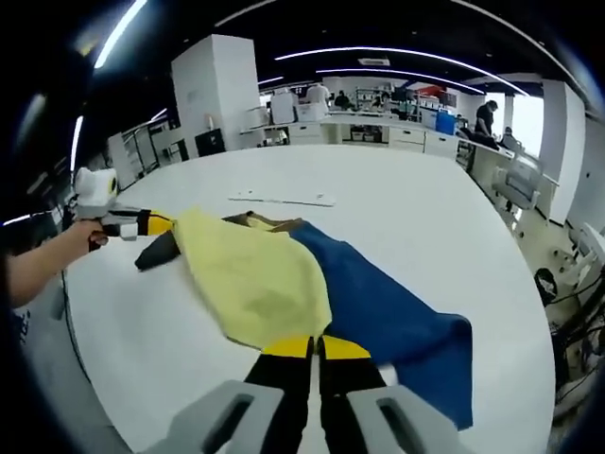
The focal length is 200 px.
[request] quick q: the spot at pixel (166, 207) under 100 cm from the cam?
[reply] yes
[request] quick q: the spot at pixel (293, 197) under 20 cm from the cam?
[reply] no
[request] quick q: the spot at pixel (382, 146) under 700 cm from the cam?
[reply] yes
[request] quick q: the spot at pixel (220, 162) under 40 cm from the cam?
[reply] no
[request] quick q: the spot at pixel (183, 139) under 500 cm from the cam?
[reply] yes
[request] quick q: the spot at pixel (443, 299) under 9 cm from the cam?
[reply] no
